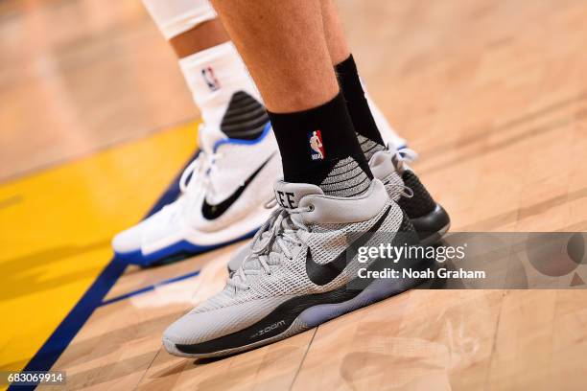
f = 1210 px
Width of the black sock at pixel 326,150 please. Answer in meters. 0.094 meters
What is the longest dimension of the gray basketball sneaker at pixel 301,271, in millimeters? 297 millimeters
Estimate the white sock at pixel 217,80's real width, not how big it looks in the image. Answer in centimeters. 8.8 centimeters
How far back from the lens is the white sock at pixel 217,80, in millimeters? 1680 millimeters
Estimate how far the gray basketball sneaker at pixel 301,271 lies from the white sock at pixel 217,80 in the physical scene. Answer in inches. 17.8 inches
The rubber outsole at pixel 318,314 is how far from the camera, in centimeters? 132.8 centimeters
